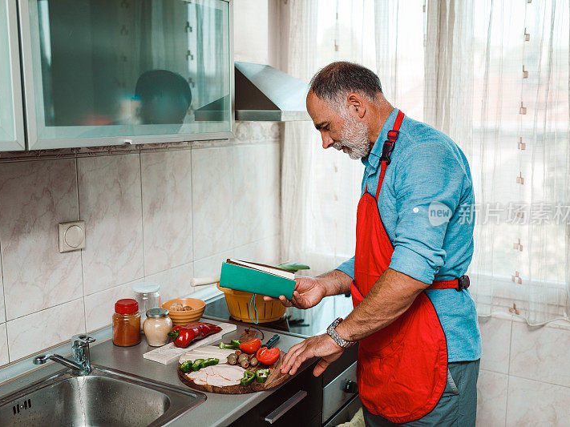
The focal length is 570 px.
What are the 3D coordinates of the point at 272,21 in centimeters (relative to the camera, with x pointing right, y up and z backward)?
(-6, 89, -264)

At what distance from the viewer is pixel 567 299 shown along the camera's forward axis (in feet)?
7.28

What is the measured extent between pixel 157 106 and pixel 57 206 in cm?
45

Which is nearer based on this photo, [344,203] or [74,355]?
[74,355]

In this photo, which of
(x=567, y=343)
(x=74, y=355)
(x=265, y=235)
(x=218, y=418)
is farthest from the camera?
(x=265, y=235)

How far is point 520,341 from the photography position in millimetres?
2400

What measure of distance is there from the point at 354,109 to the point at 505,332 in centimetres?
140

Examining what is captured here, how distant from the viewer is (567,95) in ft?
6.99

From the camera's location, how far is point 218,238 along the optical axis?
2.42 metres

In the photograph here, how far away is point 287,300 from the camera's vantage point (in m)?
1.82

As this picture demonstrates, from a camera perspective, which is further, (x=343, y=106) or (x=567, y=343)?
(x=567, y=343)

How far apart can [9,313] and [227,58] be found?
993 mm

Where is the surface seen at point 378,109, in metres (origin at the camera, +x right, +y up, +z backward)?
(0.25, 0.28, -1.53)

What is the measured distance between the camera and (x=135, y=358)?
172 cm

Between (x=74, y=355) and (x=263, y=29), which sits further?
(x=263, y=29)

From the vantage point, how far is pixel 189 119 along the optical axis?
65.8 inches

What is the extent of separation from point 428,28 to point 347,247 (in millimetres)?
1015

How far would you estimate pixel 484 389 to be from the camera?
2.52 metres

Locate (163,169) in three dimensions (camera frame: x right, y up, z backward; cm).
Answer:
(-44, 16, -209)

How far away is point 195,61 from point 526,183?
4.50ft

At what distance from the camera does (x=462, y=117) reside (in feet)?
7.55

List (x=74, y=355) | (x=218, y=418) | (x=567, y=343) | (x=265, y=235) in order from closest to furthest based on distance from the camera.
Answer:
(x=218, y=418) < (x=74, y=355) < (x=567, y=343) < (x=265, y=235)

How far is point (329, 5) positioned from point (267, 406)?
1.79m
